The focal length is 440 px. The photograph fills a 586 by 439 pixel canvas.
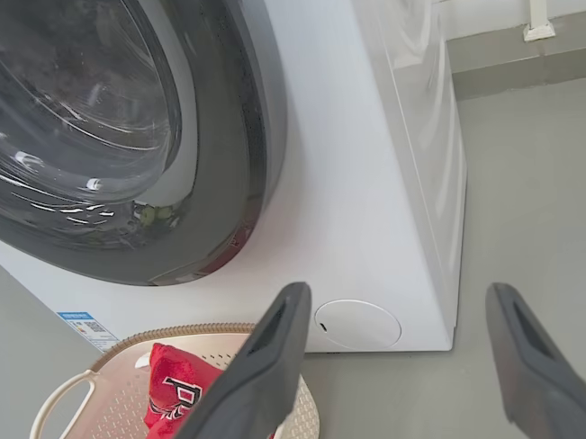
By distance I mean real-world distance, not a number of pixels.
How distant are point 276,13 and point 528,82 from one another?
754 millimetres

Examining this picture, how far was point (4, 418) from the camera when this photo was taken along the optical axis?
746 mm

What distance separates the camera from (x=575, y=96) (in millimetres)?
788

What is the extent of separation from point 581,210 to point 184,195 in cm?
53.8

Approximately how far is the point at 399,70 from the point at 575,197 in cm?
42.3

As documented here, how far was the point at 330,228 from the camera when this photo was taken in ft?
1.353

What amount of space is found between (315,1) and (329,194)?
0.514 feet

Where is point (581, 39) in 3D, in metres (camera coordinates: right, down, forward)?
(0.589, -0.375, 0.807)

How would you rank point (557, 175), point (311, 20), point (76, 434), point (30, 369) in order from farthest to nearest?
point (30, 369)
point (557, 175)
point (76, 434)
point (311, 20)

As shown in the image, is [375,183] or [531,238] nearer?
[375,183]

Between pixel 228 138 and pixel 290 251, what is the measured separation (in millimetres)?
153

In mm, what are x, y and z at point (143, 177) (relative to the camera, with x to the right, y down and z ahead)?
(-137, -40, 451)

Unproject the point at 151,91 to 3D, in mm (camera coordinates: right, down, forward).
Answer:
(-114, -106, 394)

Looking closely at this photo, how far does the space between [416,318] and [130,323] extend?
0.401 metres

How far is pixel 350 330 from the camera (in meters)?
0.512

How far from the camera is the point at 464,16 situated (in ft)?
3.056

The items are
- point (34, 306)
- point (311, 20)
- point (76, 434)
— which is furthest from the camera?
point (34, 306)

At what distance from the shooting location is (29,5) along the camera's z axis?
0.379 meters

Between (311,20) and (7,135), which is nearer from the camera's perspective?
(311,20)

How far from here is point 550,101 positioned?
31.55 inches

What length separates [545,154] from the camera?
2.280ft

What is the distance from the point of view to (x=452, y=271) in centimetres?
51.2

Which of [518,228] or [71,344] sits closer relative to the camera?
[518,228]
